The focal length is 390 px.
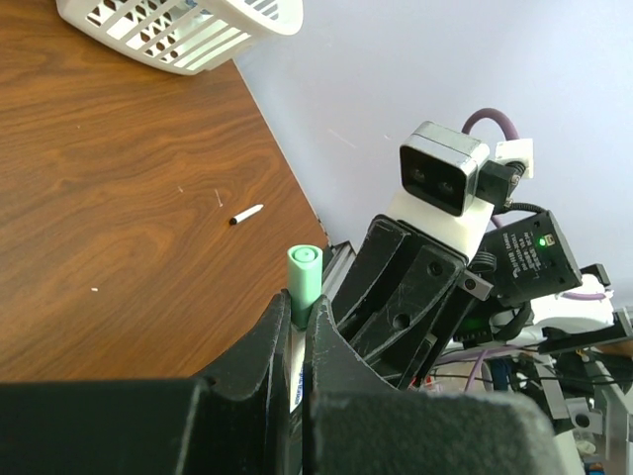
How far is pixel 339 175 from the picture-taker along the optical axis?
0.75 metres

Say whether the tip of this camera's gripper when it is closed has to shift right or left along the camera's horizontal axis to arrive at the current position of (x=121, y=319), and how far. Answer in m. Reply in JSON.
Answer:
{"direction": "left", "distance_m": 0.172}

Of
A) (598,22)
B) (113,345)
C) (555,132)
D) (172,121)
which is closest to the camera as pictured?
(113,345)

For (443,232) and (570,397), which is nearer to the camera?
(443,232)

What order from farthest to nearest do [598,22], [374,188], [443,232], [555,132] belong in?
[374,188] > [555,132] > [598,22] > [443,232]

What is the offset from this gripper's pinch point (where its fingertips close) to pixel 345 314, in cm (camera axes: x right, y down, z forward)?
(2.1, 1.5, 6.2)

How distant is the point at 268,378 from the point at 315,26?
698 mm

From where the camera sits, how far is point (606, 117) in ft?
1.86

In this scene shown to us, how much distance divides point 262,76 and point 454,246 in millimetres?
617

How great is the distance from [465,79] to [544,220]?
1.435ft

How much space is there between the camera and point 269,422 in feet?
0.20

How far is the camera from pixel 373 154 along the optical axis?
710mm

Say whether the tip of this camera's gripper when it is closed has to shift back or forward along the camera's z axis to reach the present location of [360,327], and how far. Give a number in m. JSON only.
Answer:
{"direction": "forward", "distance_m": 0.064}

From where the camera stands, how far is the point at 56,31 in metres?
0.38

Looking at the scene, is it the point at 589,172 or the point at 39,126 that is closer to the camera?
the point at 39,126

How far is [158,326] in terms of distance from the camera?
371 mm

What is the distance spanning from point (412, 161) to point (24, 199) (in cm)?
30.3

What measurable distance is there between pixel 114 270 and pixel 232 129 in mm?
314

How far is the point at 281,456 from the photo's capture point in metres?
0.08

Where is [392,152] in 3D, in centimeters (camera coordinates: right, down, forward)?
(12.5, -15.9, 69.7)

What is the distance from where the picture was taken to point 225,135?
566 millimetres

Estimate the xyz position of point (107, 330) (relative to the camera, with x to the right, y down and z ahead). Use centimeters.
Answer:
(-18.5, 7.6, 32.8)

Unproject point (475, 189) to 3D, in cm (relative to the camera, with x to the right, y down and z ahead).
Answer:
(8.2, -2.8, 20.7)

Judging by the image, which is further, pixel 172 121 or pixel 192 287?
pixel 172 121

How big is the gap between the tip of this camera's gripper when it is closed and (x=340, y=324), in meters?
0.07

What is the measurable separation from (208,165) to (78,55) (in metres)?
0.18

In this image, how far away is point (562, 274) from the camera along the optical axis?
247 mm
